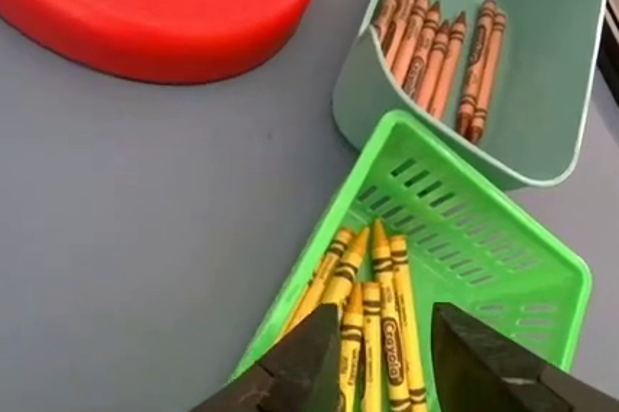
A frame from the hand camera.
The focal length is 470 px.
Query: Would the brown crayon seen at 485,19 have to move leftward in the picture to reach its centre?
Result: yes
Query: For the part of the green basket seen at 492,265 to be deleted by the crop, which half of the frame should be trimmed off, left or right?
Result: right
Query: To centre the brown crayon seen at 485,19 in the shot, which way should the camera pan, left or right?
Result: right
